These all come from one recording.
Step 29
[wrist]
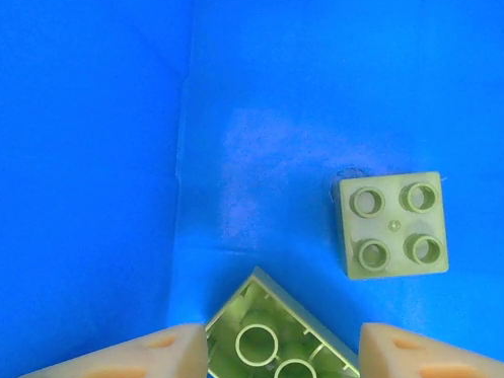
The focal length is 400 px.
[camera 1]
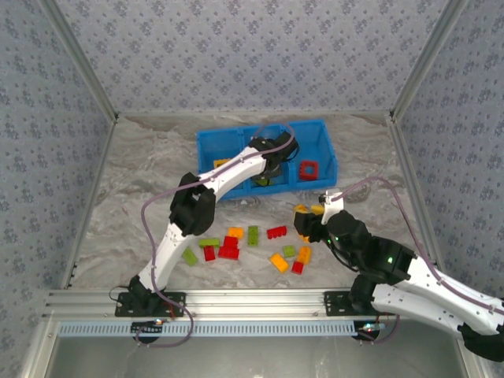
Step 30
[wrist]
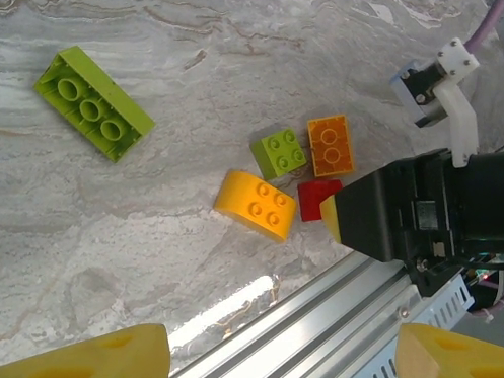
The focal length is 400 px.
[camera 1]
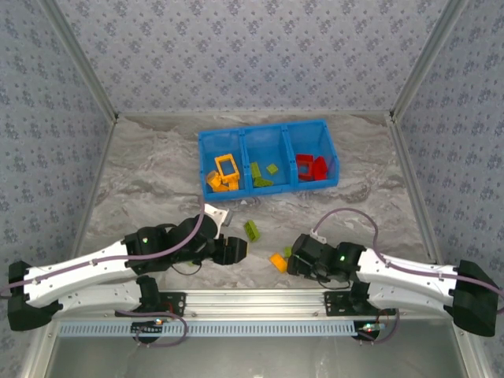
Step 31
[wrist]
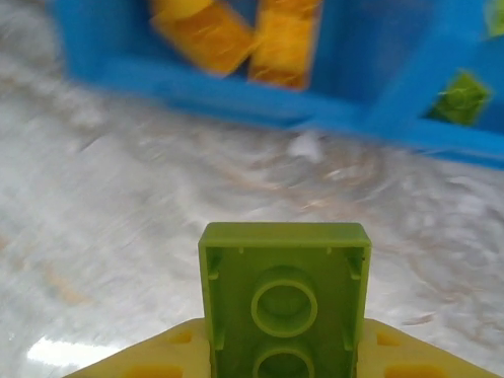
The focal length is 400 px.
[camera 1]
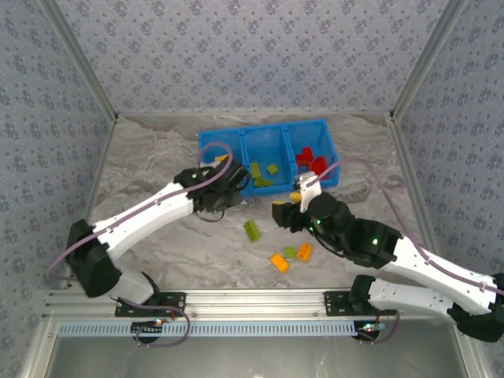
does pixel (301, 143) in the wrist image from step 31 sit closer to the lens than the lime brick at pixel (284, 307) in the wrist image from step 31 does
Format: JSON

{"answer": false}

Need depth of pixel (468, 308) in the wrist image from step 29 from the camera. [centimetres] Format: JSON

{"answer_cm": 13.4}

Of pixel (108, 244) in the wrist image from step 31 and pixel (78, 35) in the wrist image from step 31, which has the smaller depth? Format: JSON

{"answer": "pixel (78, 35) in the wrist image from step 31"}

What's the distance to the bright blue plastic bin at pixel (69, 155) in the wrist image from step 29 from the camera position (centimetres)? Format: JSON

{"answer_cm": 7.9}

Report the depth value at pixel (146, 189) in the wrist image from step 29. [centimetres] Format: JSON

{"answer_cm": 11.7}

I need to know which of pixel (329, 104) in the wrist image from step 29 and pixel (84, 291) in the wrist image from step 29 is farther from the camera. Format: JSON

{"answer": "pixel (329, 104) in the wrist image from step 29"}

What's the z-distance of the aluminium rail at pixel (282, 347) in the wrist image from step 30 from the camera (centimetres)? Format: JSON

{"answer_cm": 30.4}

